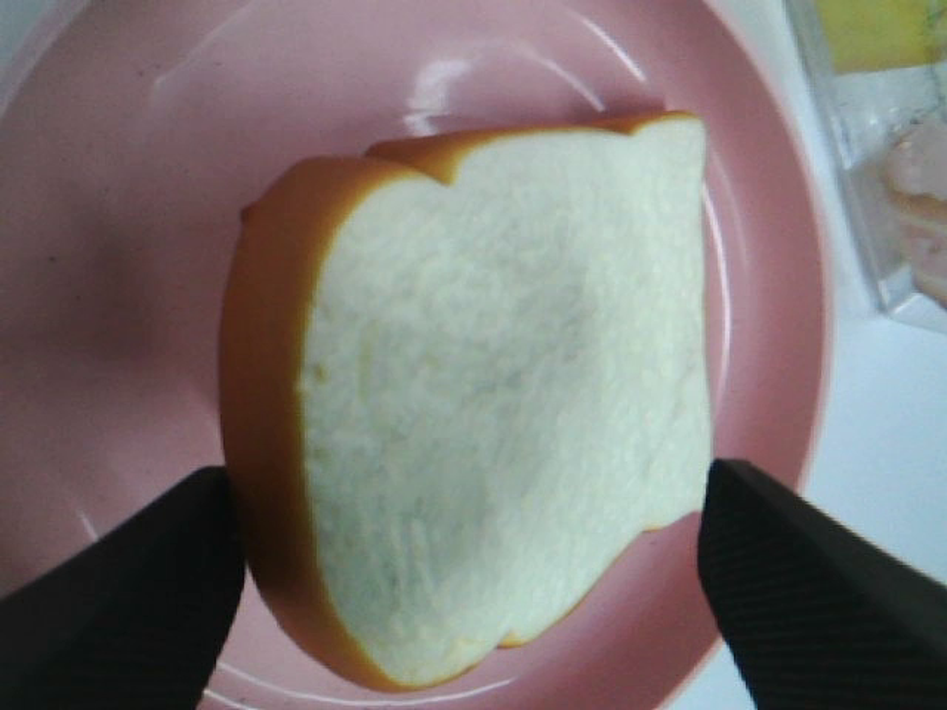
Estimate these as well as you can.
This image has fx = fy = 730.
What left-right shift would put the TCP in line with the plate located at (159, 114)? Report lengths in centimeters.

left: 6.0 centimeters

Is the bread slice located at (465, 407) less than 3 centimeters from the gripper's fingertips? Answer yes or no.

yes

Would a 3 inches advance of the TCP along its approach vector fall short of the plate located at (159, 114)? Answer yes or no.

no

